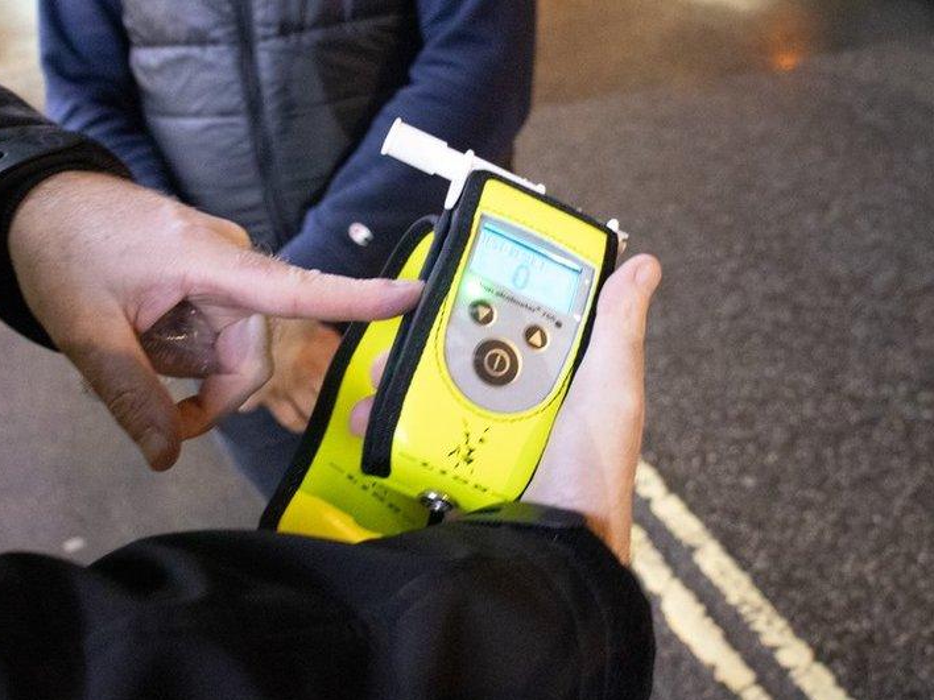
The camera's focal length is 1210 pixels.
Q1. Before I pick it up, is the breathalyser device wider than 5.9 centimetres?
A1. Yep.

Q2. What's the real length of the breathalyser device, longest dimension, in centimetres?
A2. It's 15.0 centimetres long.

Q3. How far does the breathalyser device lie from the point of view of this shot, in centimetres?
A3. The camera is 44.2 centimetres from the breathalyser device.

